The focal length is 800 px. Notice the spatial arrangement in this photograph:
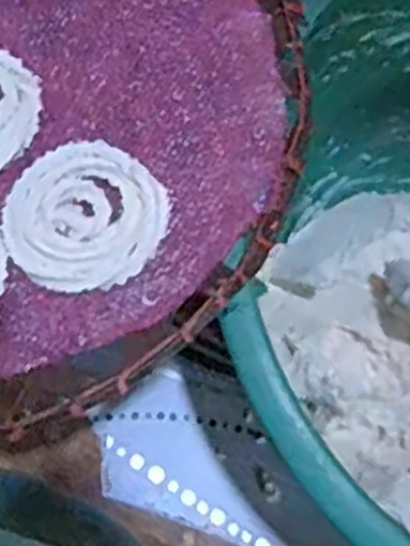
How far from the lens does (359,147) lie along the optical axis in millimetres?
665

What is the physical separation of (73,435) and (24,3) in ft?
1.020

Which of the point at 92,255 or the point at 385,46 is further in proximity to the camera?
the point at 385,46

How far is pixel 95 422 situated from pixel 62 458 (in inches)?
1.35

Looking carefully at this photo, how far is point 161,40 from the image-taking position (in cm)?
45.5

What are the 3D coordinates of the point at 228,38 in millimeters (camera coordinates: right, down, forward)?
(14, -136, 454)

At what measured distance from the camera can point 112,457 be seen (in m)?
0.596

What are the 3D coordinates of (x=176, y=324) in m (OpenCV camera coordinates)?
(-0.015, 0.025, 0.407)

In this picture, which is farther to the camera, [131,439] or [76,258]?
[131,439]

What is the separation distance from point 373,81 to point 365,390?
0.241 m

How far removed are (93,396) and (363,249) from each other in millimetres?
268

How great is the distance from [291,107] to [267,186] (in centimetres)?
5.1

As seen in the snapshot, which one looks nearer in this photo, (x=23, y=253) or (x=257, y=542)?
(x=23, y=253)

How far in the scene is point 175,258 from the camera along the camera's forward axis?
0.417 meters

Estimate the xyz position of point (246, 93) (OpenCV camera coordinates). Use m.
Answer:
(0.023, -0.101, 0.444)

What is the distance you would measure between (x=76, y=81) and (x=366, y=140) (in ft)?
0.986

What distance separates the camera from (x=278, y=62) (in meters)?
0.448

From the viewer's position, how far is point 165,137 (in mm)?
439

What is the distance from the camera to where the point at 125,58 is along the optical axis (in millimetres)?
451

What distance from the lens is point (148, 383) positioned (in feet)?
2.010

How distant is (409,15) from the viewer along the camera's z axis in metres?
0.601
